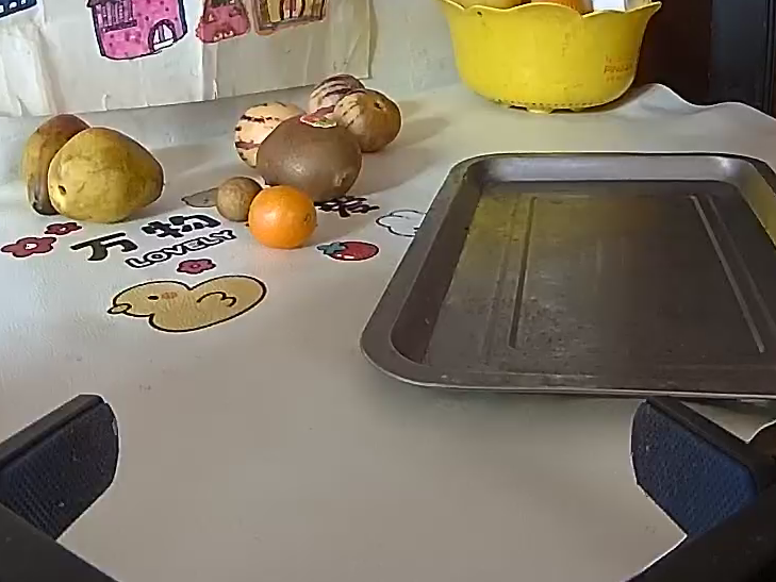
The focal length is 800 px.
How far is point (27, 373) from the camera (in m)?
0.287
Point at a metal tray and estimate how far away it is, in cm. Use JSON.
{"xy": [632, 277], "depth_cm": 36.1}
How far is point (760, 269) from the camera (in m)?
0.352
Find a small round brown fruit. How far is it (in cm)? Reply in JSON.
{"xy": [241, 199], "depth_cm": 44.0}
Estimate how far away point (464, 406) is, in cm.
26.6
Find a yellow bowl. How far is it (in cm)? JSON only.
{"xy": [542, 48], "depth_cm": 64.4}
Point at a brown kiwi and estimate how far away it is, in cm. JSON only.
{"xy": [310, 160], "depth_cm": 45.8}
